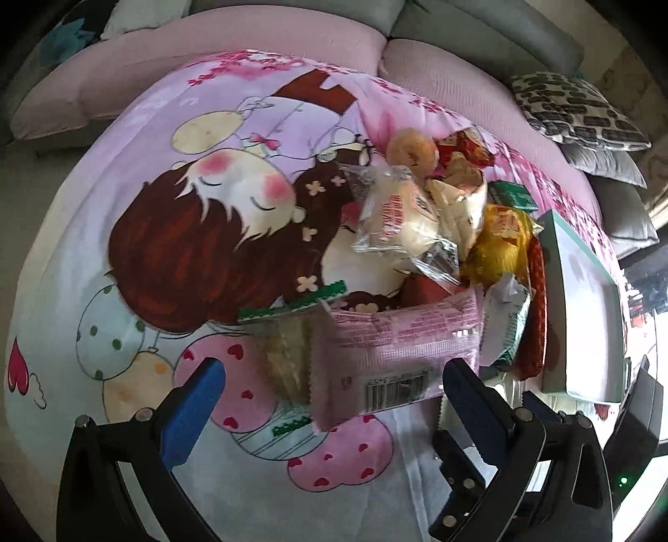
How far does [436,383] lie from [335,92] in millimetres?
296

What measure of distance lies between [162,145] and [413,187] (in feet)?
0.677

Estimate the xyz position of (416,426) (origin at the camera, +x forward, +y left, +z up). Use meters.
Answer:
(0.146, -0.055, -0.093)

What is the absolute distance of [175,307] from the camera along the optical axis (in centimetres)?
13.1

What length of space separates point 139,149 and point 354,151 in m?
0.196

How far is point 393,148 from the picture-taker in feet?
0.671

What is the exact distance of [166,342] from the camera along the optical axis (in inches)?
4.85

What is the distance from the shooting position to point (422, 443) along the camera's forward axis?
0.143 meters

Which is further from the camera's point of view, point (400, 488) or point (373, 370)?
point (400, 488)

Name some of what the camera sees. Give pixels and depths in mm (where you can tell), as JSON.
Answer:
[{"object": "yellow packet", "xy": [500, 246], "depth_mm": 167}, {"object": "cartoon-print sheet", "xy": [167, 251], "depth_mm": 139}, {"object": "clear green-edged packet", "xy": [288, 334]}, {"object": "pink packet", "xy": [395, 345], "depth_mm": 107}, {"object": "bun packet", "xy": [395, 217], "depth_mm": 132}]

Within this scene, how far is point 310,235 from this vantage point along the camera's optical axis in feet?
0.567

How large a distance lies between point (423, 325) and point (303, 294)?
0.077 meters

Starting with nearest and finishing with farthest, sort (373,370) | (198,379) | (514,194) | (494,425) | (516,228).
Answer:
(494,425)
(198,379)
(373,370)
(516,228)
(514,194)

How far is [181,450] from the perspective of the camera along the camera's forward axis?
6.0 cm

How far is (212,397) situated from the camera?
9.0cm

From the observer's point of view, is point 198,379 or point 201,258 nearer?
point 198,379

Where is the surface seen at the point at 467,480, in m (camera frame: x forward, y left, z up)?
(0.098, -0.076, -0.108)

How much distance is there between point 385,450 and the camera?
0.447 ft
